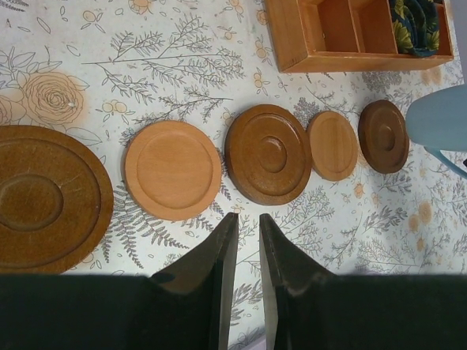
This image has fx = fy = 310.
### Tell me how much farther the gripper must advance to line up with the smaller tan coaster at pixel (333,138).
20.9 cm

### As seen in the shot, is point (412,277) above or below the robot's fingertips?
below

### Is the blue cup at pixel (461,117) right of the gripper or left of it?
right

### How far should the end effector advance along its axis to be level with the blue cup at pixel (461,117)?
18.4 cm

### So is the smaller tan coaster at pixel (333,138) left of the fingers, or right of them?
right

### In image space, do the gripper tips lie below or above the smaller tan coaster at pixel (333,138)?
below

